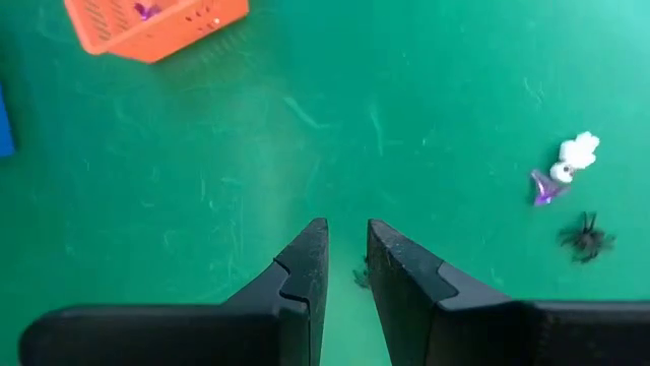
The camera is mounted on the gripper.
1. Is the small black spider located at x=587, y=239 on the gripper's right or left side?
right
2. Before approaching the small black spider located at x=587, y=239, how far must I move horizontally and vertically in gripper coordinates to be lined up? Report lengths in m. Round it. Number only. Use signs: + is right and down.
0.17, 0.06
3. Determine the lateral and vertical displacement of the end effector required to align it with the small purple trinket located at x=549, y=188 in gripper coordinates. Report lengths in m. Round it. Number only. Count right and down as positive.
0.14, 0.03
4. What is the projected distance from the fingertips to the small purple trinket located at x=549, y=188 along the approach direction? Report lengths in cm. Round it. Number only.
11
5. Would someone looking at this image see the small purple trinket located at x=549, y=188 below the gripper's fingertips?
no
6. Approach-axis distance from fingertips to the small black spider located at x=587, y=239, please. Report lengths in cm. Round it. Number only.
10
